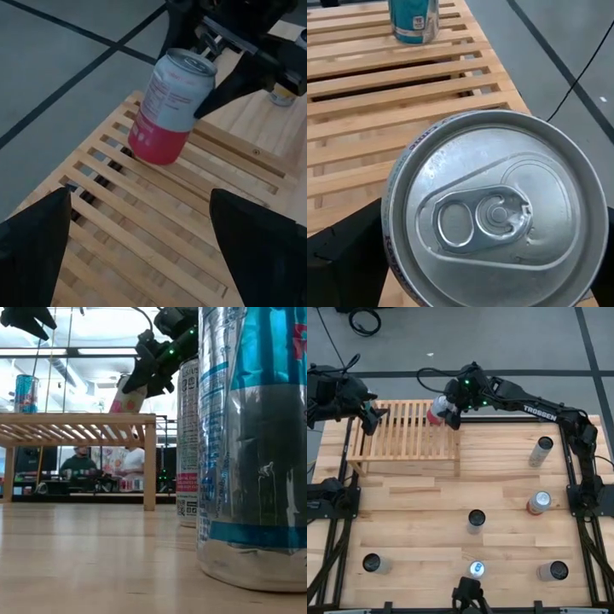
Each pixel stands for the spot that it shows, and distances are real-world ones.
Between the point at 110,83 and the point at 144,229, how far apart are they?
1760 millimetres

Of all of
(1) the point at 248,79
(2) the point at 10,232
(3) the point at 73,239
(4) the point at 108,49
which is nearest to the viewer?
(2) the point at 10,232

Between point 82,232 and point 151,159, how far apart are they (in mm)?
114

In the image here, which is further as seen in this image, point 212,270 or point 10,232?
point 212,270

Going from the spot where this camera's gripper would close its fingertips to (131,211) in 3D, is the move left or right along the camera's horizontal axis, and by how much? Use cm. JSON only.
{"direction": "left", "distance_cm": 2.4}

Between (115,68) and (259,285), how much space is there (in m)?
2.087

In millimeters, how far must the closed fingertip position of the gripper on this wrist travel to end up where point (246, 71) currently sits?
202

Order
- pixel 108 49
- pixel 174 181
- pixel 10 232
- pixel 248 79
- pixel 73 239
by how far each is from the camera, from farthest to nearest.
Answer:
1. pixel 108 49
2. pixel 174 181
3. pixel 73 239
4. pixel 248 79
5. pixel 10 232

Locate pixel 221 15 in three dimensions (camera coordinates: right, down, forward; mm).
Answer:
(67, -139, 287)

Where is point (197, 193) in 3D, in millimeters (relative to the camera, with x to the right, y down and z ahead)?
(51, 47, 334)

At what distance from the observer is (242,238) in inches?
3.45

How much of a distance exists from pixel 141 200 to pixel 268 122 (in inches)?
16.47

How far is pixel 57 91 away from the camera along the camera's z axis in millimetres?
1875

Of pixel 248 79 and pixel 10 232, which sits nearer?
pixel 10 232

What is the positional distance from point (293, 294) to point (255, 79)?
0.233m

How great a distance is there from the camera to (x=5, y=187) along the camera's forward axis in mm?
1427

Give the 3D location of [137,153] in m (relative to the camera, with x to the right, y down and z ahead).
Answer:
(-0.019, 0.000, 0.325)

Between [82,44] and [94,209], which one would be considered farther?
[82,44]

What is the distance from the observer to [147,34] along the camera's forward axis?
2292 mm

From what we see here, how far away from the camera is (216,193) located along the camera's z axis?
0.346ft

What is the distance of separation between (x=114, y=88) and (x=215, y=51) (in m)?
1.275

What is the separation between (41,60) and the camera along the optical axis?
2.070 metres

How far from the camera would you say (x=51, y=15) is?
95.52 inches

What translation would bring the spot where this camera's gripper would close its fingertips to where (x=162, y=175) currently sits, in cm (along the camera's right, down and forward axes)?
(1.3, 0.7, 23.9)

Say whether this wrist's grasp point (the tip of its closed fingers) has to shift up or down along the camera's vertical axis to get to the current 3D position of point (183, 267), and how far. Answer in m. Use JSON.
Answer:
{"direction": "down", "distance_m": 0.102}

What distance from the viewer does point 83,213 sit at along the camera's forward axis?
313 mm

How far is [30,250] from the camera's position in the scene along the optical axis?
63mm
